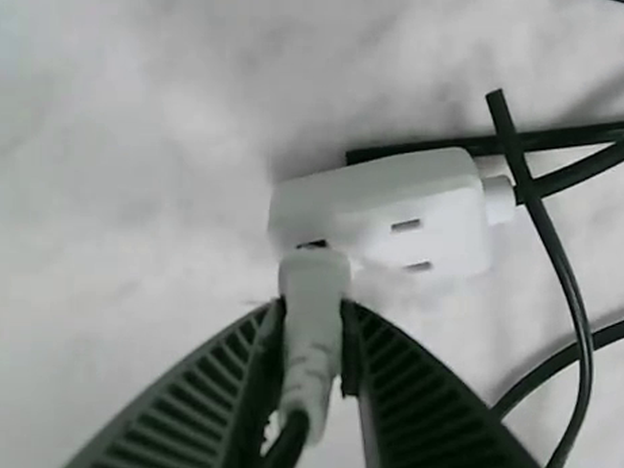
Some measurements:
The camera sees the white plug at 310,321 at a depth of 0.122 meters.
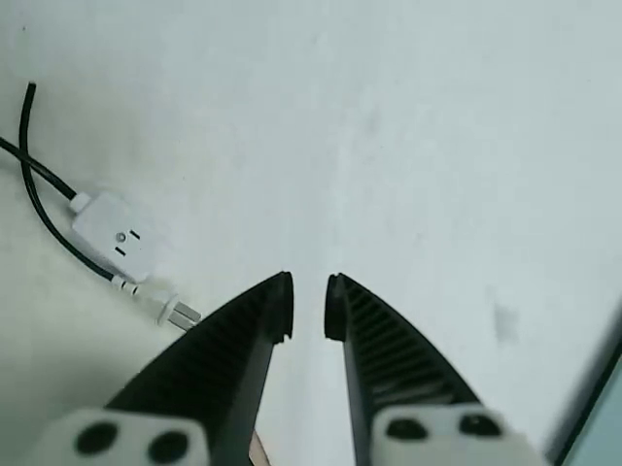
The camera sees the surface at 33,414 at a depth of 0.253 meters.
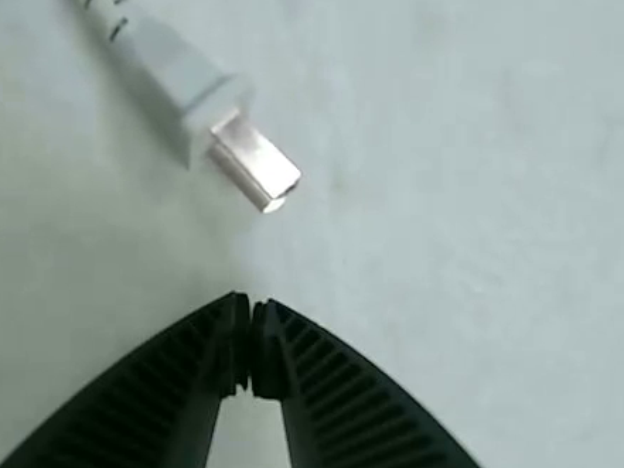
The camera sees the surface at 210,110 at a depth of 0.095 meters.
